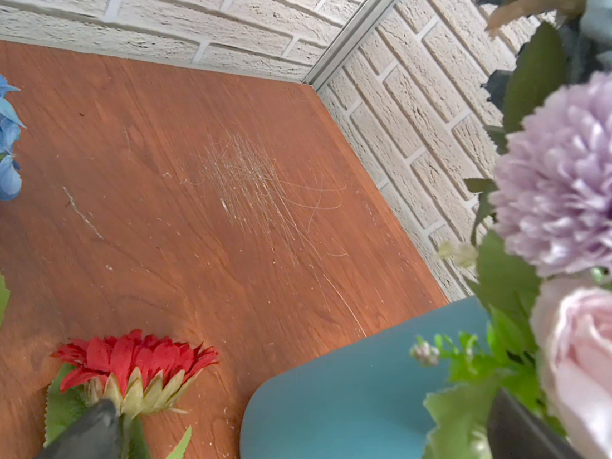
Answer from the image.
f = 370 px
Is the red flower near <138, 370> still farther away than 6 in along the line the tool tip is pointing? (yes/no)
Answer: No
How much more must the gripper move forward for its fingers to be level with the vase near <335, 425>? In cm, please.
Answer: 9 cm
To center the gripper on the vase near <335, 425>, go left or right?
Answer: Right
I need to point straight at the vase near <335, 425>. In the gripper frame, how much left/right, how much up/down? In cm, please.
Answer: 2 cm right, then 13 cm down
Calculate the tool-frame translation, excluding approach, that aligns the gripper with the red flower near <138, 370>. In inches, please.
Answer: 4 in left, then 4 in down
